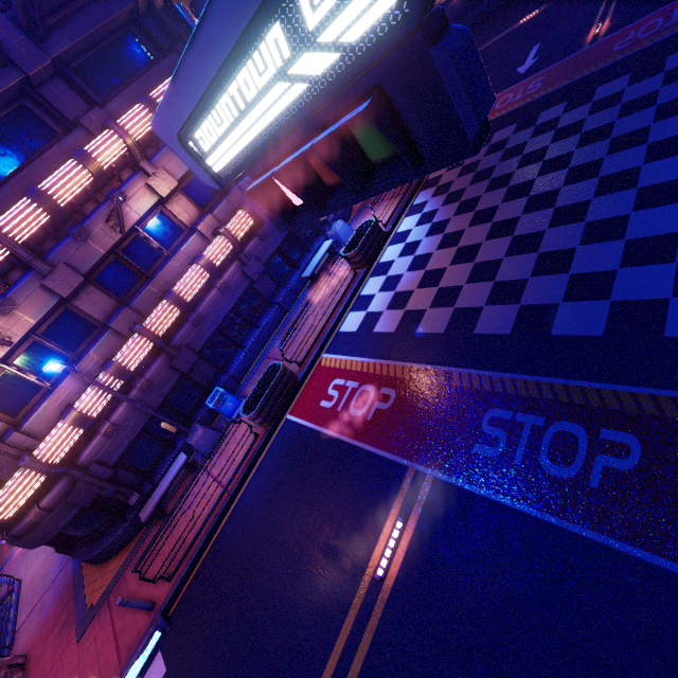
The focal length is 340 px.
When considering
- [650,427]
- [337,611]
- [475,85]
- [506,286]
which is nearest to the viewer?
[475,85]

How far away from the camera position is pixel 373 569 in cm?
685

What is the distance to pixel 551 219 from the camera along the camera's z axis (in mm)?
9617

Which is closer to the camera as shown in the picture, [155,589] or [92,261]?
[155,589]

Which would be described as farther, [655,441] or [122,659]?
[122,659]

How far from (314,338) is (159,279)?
638 cm

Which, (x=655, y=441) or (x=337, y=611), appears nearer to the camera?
(x=655, y=441)

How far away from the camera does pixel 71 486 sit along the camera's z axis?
11570 mm

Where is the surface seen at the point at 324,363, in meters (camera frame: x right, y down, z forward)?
(-0.52, 0.91, 12.38)

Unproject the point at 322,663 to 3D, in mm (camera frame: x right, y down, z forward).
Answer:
(-309, 6117, 6387)

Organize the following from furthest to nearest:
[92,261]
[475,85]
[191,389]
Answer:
[191,389] → [92,261] → [475,85]

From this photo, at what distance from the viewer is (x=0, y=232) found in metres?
9.62

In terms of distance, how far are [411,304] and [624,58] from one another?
11874mm

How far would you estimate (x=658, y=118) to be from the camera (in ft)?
30.8

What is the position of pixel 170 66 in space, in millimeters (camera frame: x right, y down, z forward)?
(-6530, -10543, 13102)

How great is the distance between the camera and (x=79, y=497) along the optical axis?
11.5 metres

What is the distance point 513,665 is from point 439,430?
12.9 feet

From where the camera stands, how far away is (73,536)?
46.1 ft

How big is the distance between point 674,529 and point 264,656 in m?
7.84

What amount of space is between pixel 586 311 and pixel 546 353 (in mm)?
1243

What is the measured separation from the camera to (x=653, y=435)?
538 cm

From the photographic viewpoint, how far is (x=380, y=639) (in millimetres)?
6035

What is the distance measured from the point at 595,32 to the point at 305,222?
19784 millimetres
